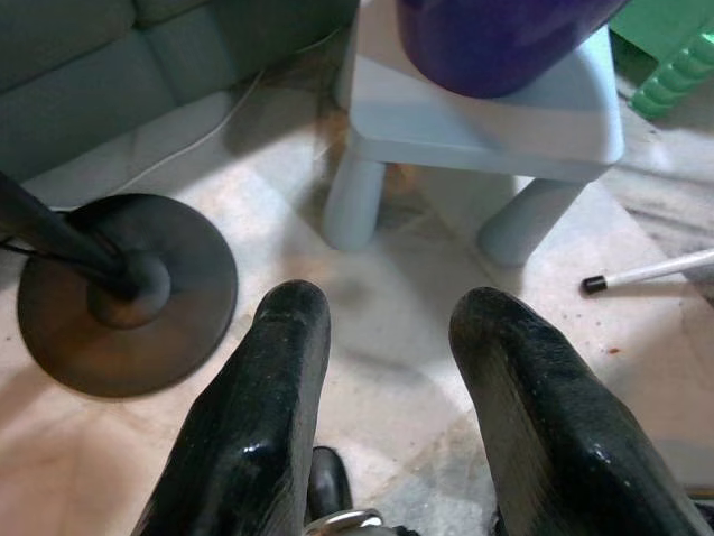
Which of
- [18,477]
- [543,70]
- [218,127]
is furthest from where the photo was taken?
[218,127]

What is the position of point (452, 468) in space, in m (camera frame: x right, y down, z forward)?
(0.136, 0.288, 0.648)

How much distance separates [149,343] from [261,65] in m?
0.468

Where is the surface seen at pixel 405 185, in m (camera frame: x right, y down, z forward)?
(0.083, -0.144, 0.792)

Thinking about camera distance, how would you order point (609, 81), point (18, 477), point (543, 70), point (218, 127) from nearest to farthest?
point (543, 70), point (609, 81), point (18, 477), point (218, 127)

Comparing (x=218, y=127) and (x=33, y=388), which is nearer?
(x=33, y=388)

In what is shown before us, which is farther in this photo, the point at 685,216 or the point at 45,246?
the point at 685,216

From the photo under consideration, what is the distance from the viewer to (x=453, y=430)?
0.664 m

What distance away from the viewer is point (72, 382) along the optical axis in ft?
2.034

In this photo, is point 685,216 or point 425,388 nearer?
point 425,388

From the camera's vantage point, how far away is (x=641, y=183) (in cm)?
82.9

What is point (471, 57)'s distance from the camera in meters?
0.409

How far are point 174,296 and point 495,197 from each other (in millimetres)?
555

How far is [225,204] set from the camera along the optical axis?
73.8 centimetres

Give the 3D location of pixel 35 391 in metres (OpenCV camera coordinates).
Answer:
(-0.448, 0.173, 0.628)

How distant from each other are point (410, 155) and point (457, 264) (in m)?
0.321

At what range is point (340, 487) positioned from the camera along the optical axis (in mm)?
611

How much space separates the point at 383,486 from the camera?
0.632 meters

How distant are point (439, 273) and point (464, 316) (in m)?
0.658

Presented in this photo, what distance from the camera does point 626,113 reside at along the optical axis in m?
0.866

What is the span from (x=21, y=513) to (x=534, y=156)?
30.11 inches

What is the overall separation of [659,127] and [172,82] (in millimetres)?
880

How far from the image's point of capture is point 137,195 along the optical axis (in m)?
0.712
